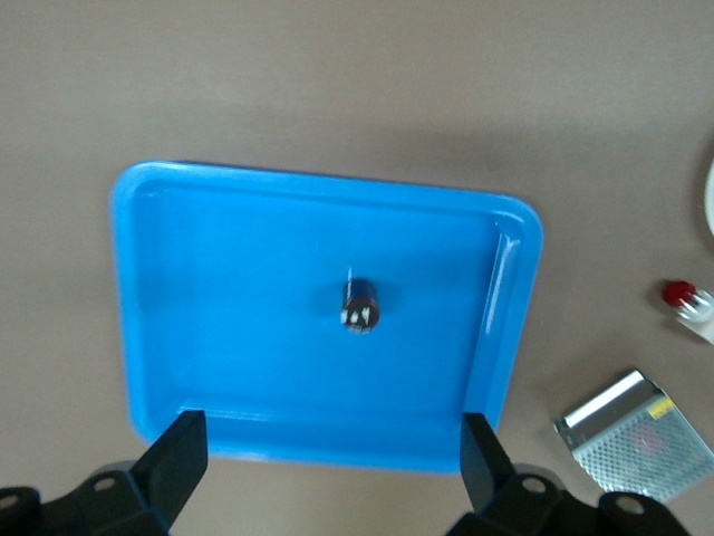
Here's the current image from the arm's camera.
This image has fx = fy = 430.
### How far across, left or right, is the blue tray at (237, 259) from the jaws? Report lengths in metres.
Left by 0.095 metres.

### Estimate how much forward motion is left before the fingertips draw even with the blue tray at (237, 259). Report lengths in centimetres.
20.9 centimetres.

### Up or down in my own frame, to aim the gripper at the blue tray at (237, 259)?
Up.

